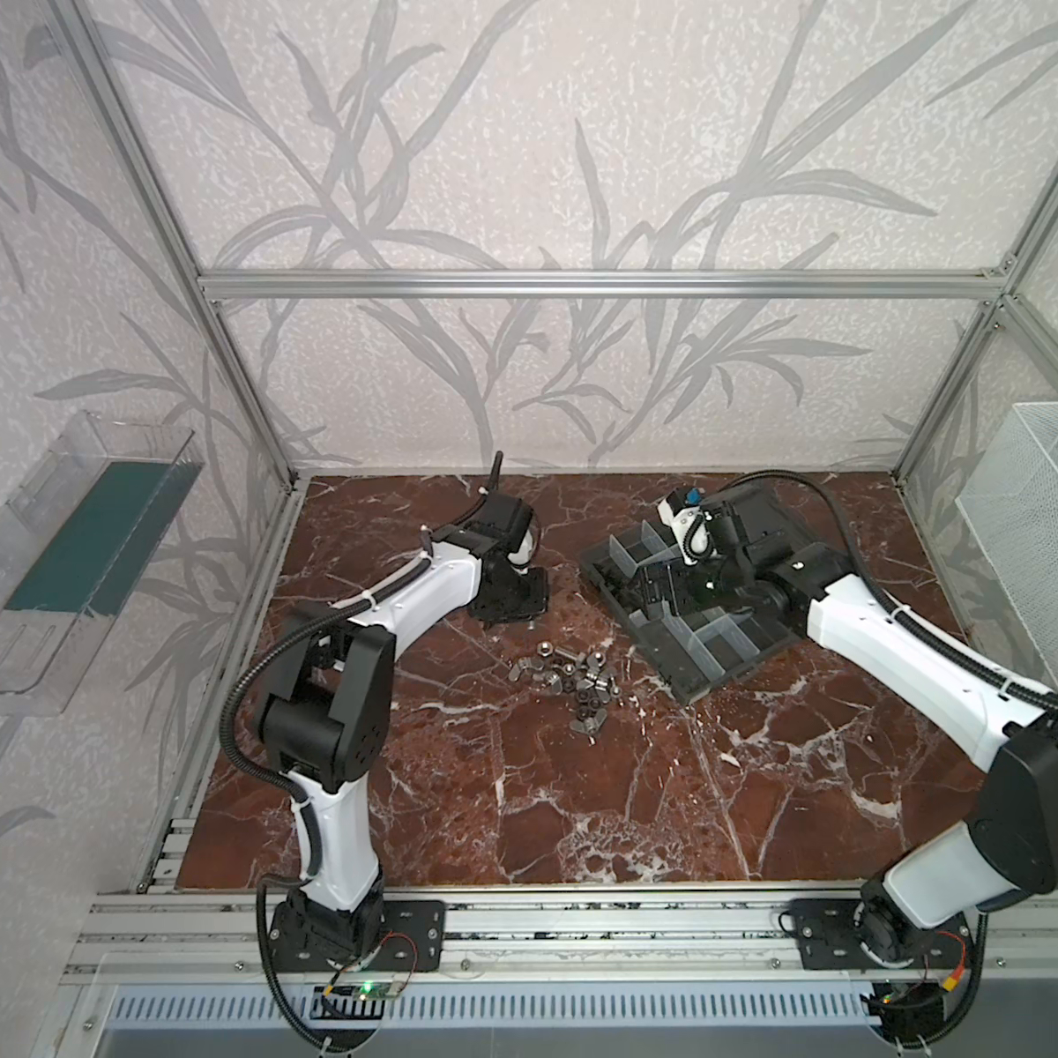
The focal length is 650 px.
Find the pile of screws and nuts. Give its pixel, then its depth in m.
(582, 676), 0.961 m
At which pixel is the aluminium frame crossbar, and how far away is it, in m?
(928, 285), 0.965 m
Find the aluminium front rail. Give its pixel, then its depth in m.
(161, 935), 0.765 m
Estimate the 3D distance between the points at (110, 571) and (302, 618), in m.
0.256
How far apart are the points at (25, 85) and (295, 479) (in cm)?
68.5
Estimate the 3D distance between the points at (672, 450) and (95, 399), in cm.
90.5
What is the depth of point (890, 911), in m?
0.658
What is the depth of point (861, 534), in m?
1.158
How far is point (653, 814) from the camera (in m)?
0.846
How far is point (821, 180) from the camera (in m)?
0.876
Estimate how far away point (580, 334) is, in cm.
106.4
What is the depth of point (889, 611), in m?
0.545
